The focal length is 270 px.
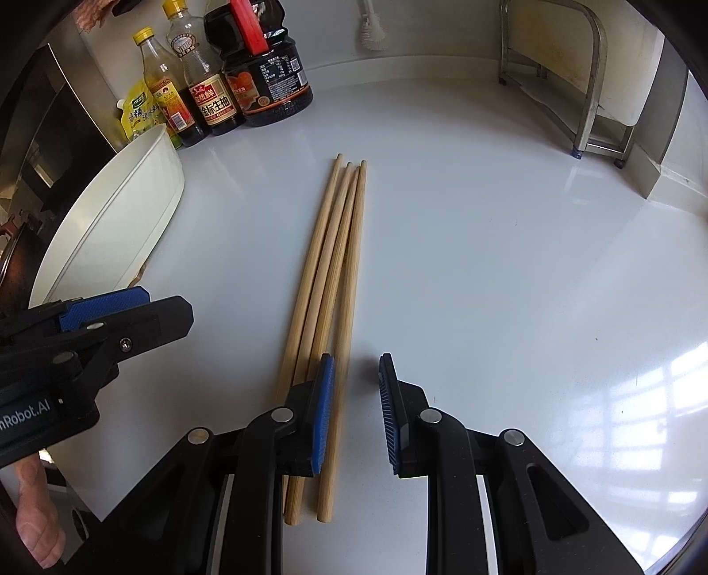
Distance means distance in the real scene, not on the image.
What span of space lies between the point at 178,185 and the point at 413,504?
32.9 cm

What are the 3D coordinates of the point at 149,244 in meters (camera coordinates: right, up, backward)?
(-0.192, 0.053, -0.196)

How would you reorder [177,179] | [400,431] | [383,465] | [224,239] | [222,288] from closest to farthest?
1. [400,431]
2. [383,465]
3. [222,288]
4. [224,239]
5. [177,179]

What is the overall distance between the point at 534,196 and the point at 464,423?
0.16 meters

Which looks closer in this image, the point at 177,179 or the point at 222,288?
the point at 222,288

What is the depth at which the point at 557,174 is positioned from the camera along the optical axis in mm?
164

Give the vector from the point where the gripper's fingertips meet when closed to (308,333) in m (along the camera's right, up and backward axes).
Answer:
(-0.025, 0.020, -0.008)

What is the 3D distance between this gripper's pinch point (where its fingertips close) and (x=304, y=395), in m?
0.04

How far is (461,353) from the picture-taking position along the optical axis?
12.3cm

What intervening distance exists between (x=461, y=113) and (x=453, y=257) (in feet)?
0.65

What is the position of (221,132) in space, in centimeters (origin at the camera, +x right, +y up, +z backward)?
(-20.2, 25.3, -31.3)

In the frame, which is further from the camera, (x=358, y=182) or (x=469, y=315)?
(x=358, y=182)

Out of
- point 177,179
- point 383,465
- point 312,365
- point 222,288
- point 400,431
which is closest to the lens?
point 400,431

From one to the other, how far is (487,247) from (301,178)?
155 mm

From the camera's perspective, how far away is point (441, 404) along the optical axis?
4.51 inches

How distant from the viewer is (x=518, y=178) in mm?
168

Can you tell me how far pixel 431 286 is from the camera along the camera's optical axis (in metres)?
0.14

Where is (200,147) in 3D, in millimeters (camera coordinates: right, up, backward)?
(-237, 236, -317)

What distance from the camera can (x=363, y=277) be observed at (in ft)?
0.50

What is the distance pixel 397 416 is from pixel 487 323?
76 millimetres

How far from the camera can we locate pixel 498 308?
0.423ft

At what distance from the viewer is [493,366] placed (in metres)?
0.12

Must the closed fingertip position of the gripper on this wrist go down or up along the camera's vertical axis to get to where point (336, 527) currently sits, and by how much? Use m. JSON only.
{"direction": "down", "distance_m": 0.070}

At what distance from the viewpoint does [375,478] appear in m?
0.10

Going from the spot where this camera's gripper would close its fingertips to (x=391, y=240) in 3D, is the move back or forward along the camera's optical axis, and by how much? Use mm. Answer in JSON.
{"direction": "forward", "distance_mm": 31}

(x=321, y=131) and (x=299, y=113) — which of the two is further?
(x=299, y=113)

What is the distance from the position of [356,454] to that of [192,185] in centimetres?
32.1
